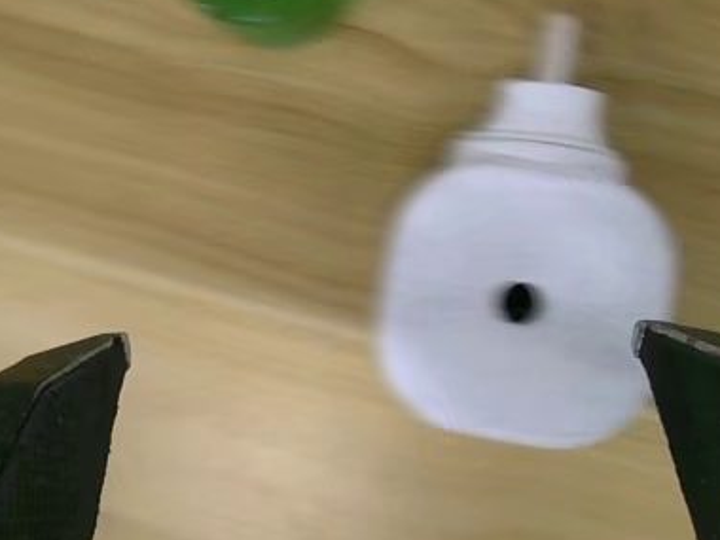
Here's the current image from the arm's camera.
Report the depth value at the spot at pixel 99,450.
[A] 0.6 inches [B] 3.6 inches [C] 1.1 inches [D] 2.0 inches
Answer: [B]
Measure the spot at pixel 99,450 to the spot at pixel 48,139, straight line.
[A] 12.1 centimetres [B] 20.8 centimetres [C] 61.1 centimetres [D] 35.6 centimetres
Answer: [A]
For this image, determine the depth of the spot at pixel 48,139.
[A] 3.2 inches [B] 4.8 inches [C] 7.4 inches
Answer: [C]
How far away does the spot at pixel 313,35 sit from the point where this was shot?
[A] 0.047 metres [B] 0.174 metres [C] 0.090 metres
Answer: [B]
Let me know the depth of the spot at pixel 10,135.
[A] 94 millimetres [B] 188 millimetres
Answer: [B]
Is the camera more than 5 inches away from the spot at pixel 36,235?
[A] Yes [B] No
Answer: [A]
